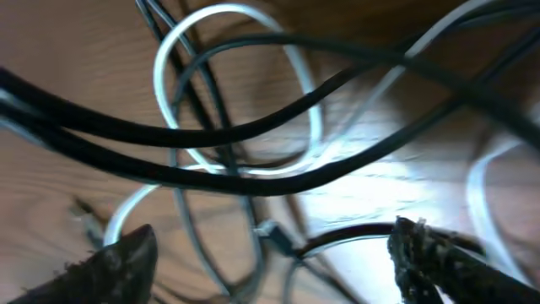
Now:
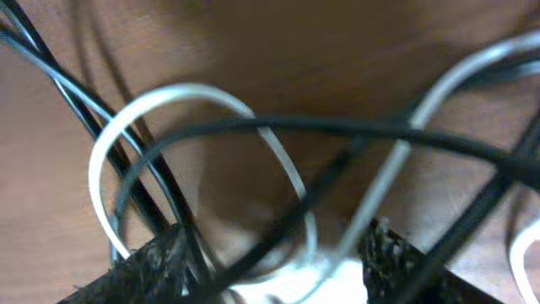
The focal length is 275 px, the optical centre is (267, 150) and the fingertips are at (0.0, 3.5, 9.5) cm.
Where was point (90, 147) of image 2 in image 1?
[155, 49]
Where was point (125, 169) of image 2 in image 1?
[180, 70]
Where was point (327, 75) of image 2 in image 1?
[348, 2]
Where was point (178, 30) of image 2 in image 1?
out of view
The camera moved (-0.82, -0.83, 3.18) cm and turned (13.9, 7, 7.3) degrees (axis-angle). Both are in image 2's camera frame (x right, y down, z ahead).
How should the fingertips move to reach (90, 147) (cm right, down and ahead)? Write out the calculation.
Match in image 1: (155, 49)
Lens distortion: small
With the camera's turn undone = (155, 49) rotated by (-13.9, -7, -7.3) degrees = (113, 133)
Shift in x = 113 − 90 = 23 px
Pixels from centre = 113 − 267 = -154 px
Depth = (focal length × move right − pixels from centre × move ahead) / shift = (275 × (-0.82) − (-154) × 3.18) / 23 = (-225.5 − (-489.72)) / 23 = 264.22 / 23 = 11.5 cm
Right of the camera = (x − centre x) × depth / focal length = (90 − 267) × 11.5 / 275 = -7.4 cm
Down from the camera = (y − centre y) × depth / focal length = (147 − 150) × 11.5 / 275 = -0.1 cm
Offset = (right, down, depth) − fingertips = (-7.4, -0.1, 11.5) − (0.0, 3.5, 9.5) = (-7.4, -3.6, 2.0) cm
Between the fingers? no
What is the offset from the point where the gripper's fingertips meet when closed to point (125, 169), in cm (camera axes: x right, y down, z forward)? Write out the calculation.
Match in image 1: (180, 70)
Lens distortion: small
With the camera's turn undone = (180, 70) rotated by (-13.9, -7, -7.3) degrees = (140, 150)
Shift in y = 150 − 169 = -19 px
Pixels from centre = 150 − 150 = 0 px
Depth = (focal length × move down − pixels from centre × move ahead) / shift = (275 × (-0.83) − 0 × 3.18) / (-19) = (-228.25 − 0) / (-19) = -228.25 / (-19) = 12.0 cm
Right of the camera = (x − centre x) × depth / focal length = (125 − 267) × 12.0 / 275 = -6.2 cm
Down from the camera = (y − centre y) × depth / focal length = (169 − 150) × 12.0 / 275 = 0.8 cm
Offset = (right, down, depth) − fingertips = (-6.2, 0.8, 12.0) − (0.0, 3.5, 9.5) = (-6.2, -2.7, 2.5) cm
Between the fingers? no
